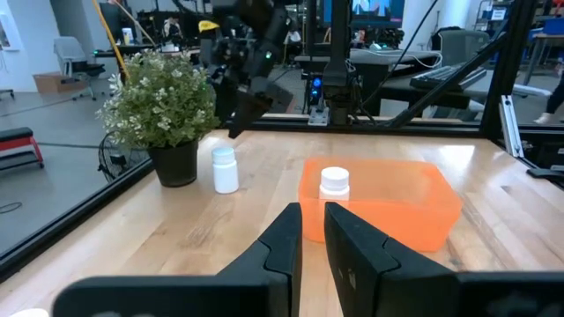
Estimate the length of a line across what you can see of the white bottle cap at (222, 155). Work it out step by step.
Physical size: about 3.4 cm
Opposite edges: (212, 155), (234, 155)
Size in the image = 234 - 212 = 22 px
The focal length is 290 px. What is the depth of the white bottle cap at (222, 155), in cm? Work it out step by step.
Distance from the camera = focal length * physical size / size in the image = 290 * 3.4 / 22 = 44.8 cm
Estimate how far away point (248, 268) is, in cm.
6.0
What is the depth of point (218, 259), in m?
0.327
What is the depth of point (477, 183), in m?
0.479
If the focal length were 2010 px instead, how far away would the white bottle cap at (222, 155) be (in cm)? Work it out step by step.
Distance from the camera = focal length * physical size / size in the image = 2010 * 3.4 / 22 = 310.6 cm
